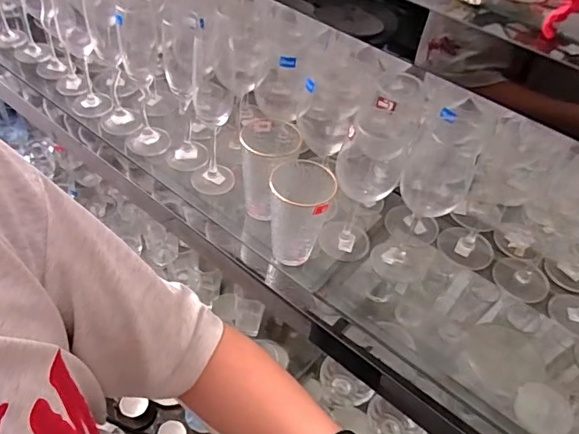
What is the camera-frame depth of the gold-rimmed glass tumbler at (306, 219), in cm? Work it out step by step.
Edges: (296, 159), (301, 265)
Actual size across the line of sight ≈ 14.2 cm
Apparent size = √((301 - 296)² + (265 - 159)²) = 106 px
Focal length ≈ 480 px
Distance from the camera = focal length · actual size / apparent size = 480 · 14.2 / 106 = 64.3 cm
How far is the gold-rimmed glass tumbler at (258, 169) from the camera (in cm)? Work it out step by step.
Edges: (290, 123), (248, 215)
Actual size across the line of sight ≈ 14.2 cm
Apparent size = √((290 - 248)² + (215 - 123)²) = 101 px
Distance from the camera = focal length · actual size / apparent size = 480 · 14.2 / 101 = 67.5 cm
